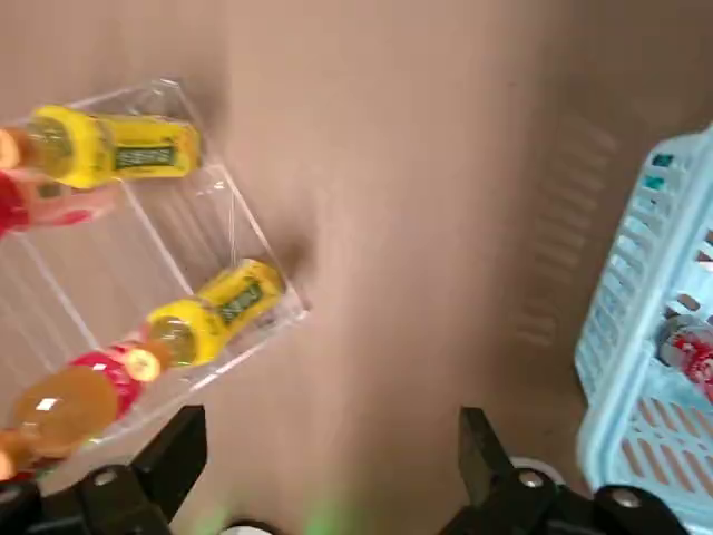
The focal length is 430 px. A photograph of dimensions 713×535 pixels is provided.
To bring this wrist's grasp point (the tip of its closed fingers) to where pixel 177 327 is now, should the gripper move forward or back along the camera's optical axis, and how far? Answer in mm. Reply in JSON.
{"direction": "forward", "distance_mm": 209}

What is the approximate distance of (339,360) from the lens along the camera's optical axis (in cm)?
55.1

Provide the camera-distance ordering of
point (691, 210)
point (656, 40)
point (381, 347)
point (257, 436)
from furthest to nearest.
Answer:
point (257, 436)
point (381, 347)
point (656, 40)
point (691, 210)

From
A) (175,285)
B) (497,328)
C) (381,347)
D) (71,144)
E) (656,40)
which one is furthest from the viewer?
(175,285)

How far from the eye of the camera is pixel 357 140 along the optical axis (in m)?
0.47

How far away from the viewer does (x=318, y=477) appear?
612 millimetres

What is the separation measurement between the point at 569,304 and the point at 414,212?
19.7 centimetres

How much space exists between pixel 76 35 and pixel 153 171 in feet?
0.71

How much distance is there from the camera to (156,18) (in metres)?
0.48

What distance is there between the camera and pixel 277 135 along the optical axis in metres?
0.48

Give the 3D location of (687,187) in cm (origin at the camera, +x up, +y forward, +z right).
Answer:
(5.3, 26.5, 20.4)

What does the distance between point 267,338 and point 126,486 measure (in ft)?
1.56

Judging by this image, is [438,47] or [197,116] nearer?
[438,47]

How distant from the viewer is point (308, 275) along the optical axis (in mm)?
526

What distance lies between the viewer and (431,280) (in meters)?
0.50

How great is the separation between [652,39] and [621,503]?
44.9 cm

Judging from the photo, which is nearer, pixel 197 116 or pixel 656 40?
pixel 656 40

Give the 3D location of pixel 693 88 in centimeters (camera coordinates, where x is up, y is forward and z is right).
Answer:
(16.9, 39.1, 30.6)

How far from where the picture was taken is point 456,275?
488 mm

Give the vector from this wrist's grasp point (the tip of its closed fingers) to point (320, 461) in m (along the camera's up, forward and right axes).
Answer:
(-0.213, 0.448, -0.045)

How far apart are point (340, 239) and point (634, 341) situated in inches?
12.21

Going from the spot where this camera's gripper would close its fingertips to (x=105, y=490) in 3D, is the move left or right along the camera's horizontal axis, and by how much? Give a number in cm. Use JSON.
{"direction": "left", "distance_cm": 4.6}

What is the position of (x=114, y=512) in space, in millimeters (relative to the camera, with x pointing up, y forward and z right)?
(-45, 81, -46)

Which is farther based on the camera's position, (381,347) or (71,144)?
(381,347)

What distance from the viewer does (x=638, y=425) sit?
0.41 m

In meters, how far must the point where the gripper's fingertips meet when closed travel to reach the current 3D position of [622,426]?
0.26

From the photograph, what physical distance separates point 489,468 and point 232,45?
0.50 metres
